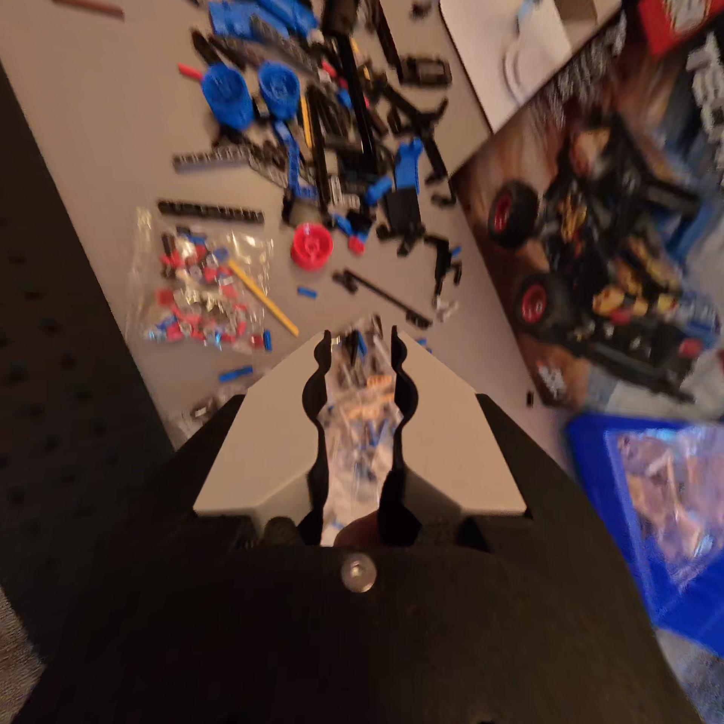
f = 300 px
In camera coordinates, the surface at (0, 657) has a depth of 0.669 m.
Between the surface at (448, 462) and the surface at (55, 390), the object deeper in the scene is the surface at (55, 390).
The camera's distance to the surface at (671, 385) comes out to 0.216 m.
